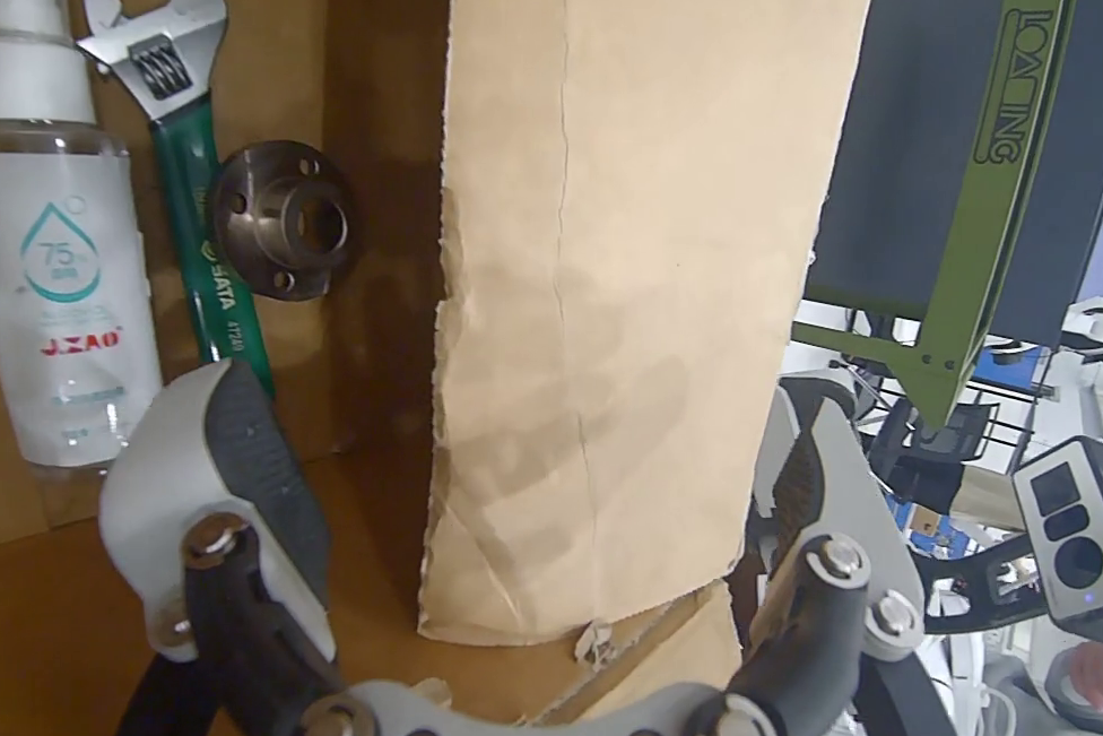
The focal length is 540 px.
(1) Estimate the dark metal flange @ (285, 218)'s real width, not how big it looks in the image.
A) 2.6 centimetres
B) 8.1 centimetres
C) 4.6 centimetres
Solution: C)
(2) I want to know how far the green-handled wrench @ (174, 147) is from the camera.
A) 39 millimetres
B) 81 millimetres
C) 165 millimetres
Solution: C)
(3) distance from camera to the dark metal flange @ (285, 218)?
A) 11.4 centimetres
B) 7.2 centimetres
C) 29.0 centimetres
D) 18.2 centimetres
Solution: D)
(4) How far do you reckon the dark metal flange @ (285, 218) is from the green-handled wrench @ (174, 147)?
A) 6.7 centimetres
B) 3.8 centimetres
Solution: B)
